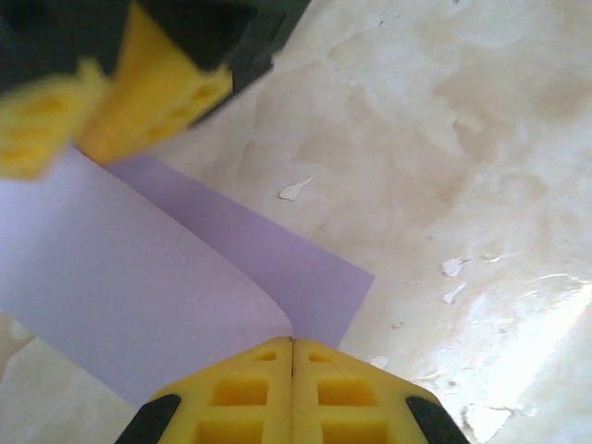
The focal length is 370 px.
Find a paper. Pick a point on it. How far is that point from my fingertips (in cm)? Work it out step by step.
Where the fingertips would meet: at (293, 357), depth ~ 9.4 cm
Paper: at (112, 282), depth ~ 16.4 cm
Ahead = object depth - fingertip depth = 16.4 - 9.4 = 7.0 cm
Right of the fingertips ~ -8.1 cm
Down from the fingertips ~ -0.8 cm
Total distance = sqrt(ahead**2 + right**2 + down**2) = sqrt(7.0**2 + (-8.1)**2 + (-0.8)**2) = 10.7 cm
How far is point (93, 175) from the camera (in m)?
0.176
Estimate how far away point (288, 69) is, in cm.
16.9
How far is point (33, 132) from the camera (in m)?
0.074
